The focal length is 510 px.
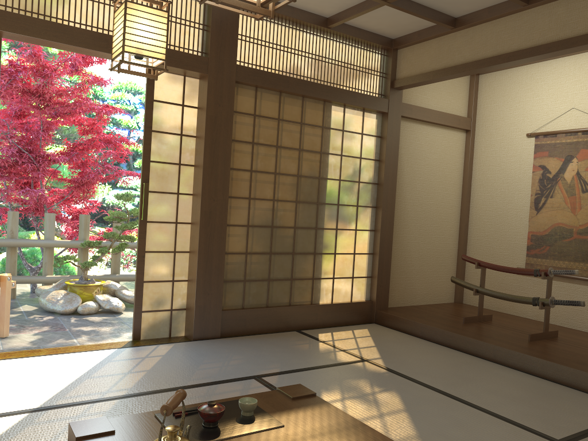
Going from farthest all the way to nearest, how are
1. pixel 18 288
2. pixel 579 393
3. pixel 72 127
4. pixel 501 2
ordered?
pixel 72 127 → pixel 18 288 → pixel 501 2 → pixel 579 393

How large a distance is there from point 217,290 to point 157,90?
1746 millimetres

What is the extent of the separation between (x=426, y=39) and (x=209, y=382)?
3.79 metres

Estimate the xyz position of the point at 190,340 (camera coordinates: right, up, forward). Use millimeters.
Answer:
(-861, -1004, 4252)

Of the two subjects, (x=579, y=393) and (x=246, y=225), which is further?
(x=246, y=225)

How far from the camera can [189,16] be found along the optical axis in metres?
4.20

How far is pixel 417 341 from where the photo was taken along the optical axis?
469 cm

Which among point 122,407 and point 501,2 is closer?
point 122,407

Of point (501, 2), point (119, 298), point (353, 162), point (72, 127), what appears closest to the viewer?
point (501, 2)

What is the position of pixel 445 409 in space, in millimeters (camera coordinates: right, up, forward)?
(923, -1146, 3094)

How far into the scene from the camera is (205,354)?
391cm

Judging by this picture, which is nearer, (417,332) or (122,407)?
(122,407)

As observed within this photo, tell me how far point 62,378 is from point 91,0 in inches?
106

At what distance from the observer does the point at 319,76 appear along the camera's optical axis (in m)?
4.95

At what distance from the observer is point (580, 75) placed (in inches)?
202

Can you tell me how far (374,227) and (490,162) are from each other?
170cm

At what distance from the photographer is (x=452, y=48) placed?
4770 mm

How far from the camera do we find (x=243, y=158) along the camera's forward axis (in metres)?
4.55

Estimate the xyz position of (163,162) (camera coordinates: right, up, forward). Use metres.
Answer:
(-1.09, 0.48, 4.26)

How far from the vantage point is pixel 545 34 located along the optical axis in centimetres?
402

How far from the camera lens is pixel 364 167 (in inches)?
210

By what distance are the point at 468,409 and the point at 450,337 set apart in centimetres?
154

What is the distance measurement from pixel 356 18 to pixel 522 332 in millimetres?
3343
